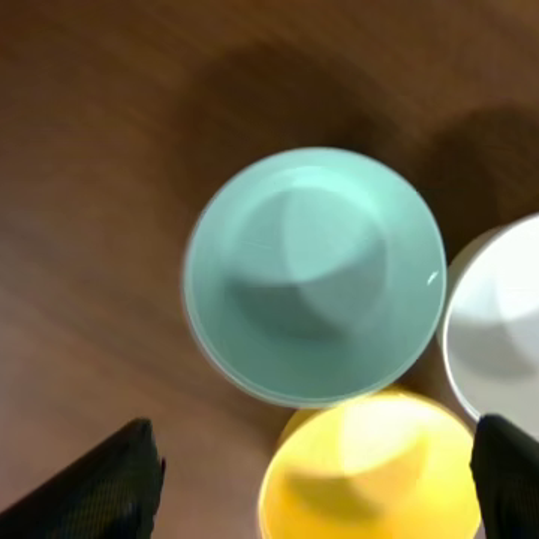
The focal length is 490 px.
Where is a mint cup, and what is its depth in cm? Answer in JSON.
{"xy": [315, 264], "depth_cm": 27.0}
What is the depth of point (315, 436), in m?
0.287
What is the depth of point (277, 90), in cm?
25.2
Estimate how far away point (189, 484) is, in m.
0.287
